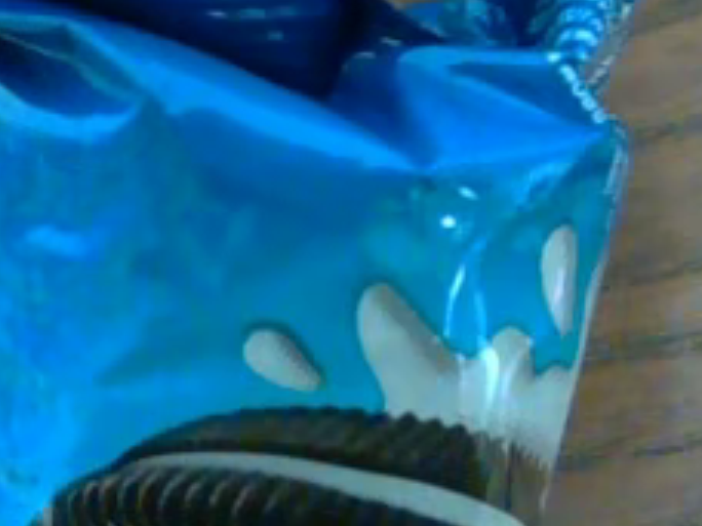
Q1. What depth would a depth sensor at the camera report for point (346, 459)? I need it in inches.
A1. around 2.5 inches

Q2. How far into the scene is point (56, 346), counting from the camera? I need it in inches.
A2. around 2.5 inches

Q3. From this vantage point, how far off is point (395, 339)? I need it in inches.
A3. around 2.5 inches

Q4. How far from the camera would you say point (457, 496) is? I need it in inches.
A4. around 2.6 inches

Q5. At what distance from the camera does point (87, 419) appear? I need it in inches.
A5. around 2.5 inches

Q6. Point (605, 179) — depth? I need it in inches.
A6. around 2.7 inches

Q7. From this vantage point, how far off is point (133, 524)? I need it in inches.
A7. around 2.5 inches

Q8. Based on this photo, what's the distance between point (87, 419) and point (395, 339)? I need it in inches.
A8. around 0.8 inches

